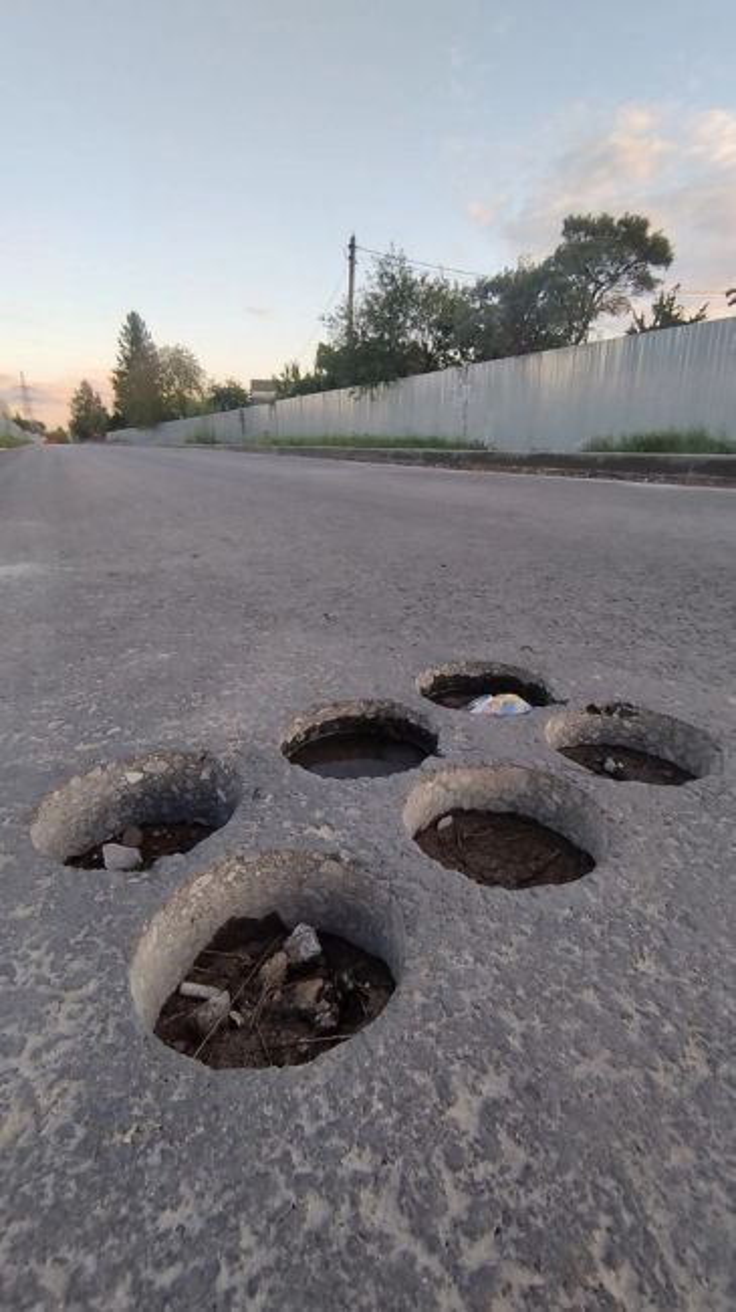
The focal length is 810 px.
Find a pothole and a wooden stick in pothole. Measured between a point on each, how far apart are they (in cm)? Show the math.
Pothole: pixel (267, 961), depth ~ 31.6 cm
Wooden stick in pothole: pixel (240, 992), depth ~ 30.1 cm
Offset in the image plane ~ 1.0 cm
Depth offset = 31.6 - 30.1 = 1.5 cm
Total distance = sqrt(offset in the image plane**2 + depth offset**2) = sqrt(1.0**2 + 1.5**2) = 1.8 cm
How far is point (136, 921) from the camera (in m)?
0.30
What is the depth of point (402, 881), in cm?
32.2
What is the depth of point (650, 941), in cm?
29.7
